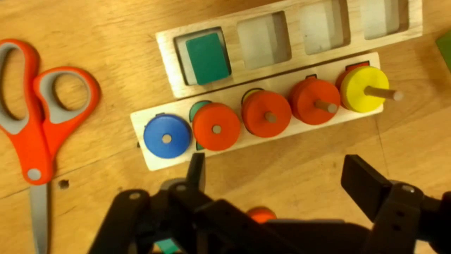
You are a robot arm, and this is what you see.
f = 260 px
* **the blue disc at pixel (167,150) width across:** 3.8 centimeters
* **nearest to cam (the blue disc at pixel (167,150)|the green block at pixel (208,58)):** The green block
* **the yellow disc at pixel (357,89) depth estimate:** 20.3 centimeters
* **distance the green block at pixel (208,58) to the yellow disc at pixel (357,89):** 11.9 centimeters
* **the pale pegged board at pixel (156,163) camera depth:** 22.5 centimeters
